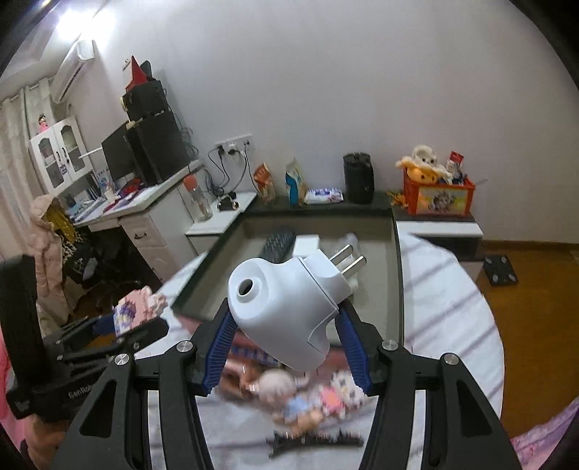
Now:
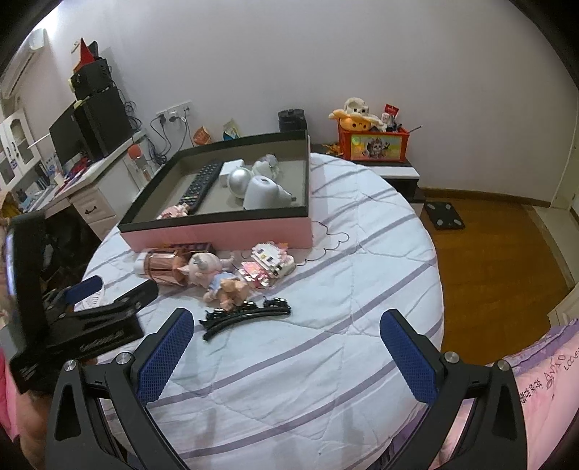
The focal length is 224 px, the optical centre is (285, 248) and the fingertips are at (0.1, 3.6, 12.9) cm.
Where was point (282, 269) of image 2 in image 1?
[363, 403]
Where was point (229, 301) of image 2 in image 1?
[302, 431]
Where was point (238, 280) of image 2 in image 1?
[314, 409]
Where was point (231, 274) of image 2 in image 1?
[306, 398]
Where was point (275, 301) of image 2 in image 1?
[350, 436]
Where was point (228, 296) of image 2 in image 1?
[302, 429]
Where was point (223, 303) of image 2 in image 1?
[294, 430]
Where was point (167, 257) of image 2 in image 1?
[234, 370]
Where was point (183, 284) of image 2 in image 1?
[249, 397]
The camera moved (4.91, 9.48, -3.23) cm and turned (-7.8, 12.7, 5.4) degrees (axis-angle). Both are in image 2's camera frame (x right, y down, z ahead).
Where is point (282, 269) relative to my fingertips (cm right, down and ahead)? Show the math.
Match in image 1: (363, 403)
Lens distortion: too large to triangulate
Depth ≈ 22.8 cm
Right of the camera = (x − centre x) × depth ÷ focal length = (282 − 285) × 22.8 ÷ 224 = -0.3 cm
Down from the camera = (y − centre y) × depth ÷ focal length = (269 − 248) × 22.8 ÷ 224 = 2.1 cm
From the fingertips = (right, down, depth) − fingertips = (-0.3, 2.1, 22.8) − (0.1, 3.6, 12.9) = (-0.4, -1.5, 9.9) cm
Between the fingers? no
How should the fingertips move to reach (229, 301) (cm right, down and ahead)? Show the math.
Match in image 1: (302, 431)
Lens distortion: too large to triangulate
Depth ≈ 21.6 cm
Right of the camera ≈ -5.6 cm
Down from the camera ≈ 5.4 cm
From the fingertips = (right, down, depth) − fingertips = (-5.6, 5.4, 21.6) − (0.1, 3.6, 12.9) = (-5.7, 1.8, 8.7) cm
Between the fingers? no
